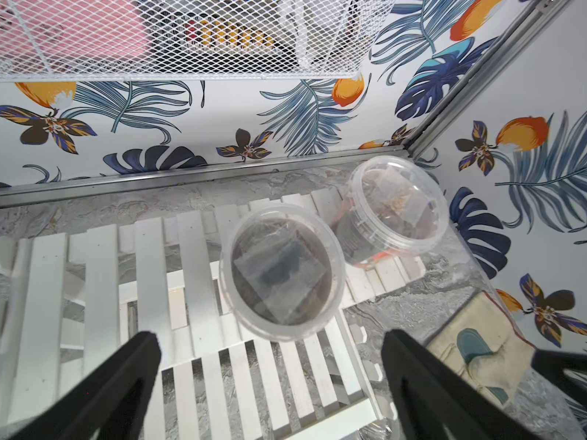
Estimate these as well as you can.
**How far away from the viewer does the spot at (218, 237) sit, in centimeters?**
The depth is 19.8 cm.

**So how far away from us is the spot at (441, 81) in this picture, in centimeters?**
Somewhere near 59.4 cm.

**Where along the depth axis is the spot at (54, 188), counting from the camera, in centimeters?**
Depth: 43.3 cm.

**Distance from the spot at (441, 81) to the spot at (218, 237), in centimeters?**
Approximately 64.9 cm.

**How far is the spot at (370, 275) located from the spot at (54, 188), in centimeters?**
Looks like 57.7 cm.

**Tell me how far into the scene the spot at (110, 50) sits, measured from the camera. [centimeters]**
Depth: 18.6 cm.

